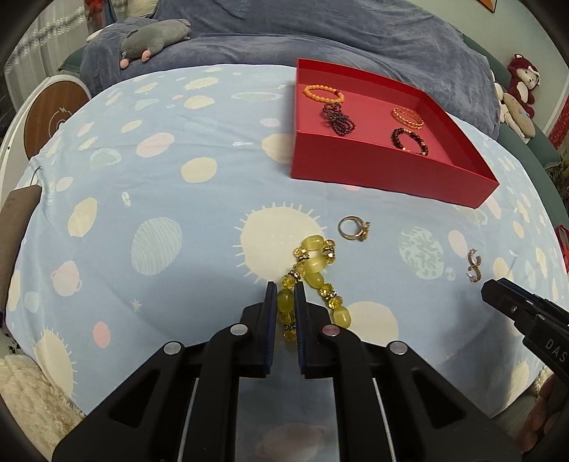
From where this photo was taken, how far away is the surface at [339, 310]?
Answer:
127 millimeters, roughly.
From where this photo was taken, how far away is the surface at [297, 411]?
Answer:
95 millimeters, roughly.
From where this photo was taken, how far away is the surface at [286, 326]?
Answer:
115 millimeters, roughly.
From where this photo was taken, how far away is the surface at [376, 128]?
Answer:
253 millimeters, roughly.
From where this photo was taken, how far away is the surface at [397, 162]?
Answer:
159 millimeters, roughly.
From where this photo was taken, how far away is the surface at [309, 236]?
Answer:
158 millimeters, roughly.
